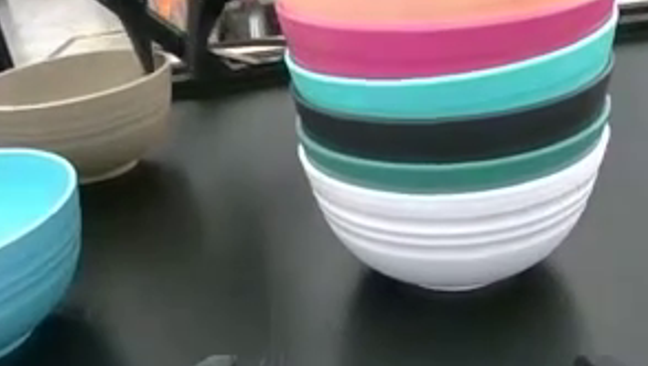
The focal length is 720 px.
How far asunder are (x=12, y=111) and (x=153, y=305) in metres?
0.192

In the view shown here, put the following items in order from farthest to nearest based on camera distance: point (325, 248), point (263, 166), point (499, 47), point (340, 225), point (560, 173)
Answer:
point (263, 166)
point (325, 248)
point (340, 225)
point (560, 173)
point (499, 47)

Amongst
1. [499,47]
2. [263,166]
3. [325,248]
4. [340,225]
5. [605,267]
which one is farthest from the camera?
[263,166]

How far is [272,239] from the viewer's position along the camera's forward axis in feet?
1.463

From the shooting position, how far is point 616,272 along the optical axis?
362 millimetres

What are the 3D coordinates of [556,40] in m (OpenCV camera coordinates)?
(0.086, -0.052, 0.268)

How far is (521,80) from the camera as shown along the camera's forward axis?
0.270 metres

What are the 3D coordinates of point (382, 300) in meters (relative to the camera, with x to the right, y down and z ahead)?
(0.031, 0.062, 0.368)

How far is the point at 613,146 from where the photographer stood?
0.496 meters

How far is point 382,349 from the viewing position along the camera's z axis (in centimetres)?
33.2

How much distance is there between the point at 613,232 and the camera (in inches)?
15.62

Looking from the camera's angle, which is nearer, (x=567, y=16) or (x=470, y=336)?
(x=567, y=16)

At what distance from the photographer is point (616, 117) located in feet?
1.781

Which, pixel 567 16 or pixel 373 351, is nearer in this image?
pixel 567 16

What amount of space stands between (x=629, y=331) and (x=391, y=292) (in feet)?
0.392

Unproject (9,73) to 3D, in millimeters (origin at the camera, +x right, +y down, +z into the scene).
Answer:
(-260, -89, 604)

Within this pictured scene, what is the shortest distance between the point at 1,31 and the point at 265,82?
0.267 meters

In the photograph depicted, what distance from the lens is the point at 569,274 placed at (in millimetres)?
367

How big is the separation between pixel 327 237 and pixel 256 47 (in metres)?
0.442

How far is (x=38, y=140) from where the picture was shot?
1.656ft

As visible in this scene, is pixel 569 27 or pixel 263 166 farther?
pixel 263 166

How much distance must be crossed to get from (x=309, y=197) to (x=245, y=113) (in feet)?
0.666

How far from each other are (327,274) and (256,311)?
48mm
